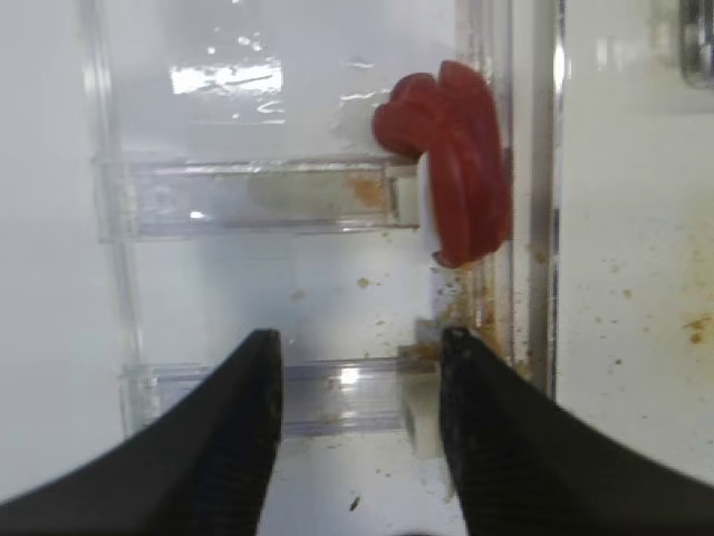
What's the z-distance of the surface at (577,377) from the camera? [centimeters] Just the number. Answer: 27.4
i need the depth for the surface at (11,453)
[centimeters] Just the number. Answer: 26.6
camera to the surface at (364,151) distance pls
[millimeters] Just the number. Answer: 252
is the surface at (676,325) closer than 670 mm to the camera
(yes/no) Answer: Yes
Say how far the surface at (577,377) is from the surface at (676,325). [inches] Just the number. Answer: 2.2
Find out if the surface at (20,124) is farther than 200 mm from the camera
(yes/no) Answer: Yes
